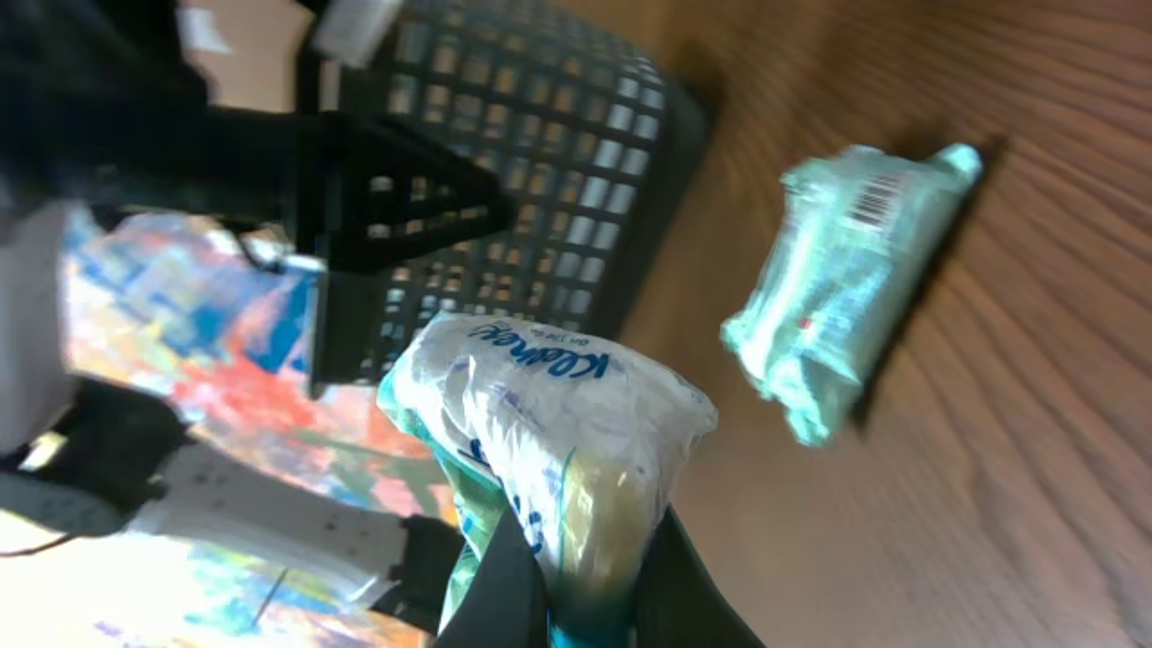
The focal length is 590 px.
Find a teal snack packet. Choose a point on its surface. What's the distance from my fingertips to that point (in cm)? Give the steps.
Where the fingertips would meet: pixel (569, 535), depth ~ 9.5 cm
Teal snack packet: pixel (873, 200), depth ~ 21.8 cm
Forward = object depth - fingertip depth = 21.8 - 9.5 = 12.3 cm
Right of the fingertips ~ 11.4 cm
Down from the fingertips ~ -8.0 cm
Straight-line distance = sqrt(forward**2 + right**2 + down**2) = sqrt(12.3**2 + 11.4**2 + (-8.0)**2) = 18.6 cm
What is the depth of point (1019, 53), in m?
0.205
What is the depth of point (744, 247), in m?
0.370
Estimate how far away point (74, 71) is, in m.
0.245
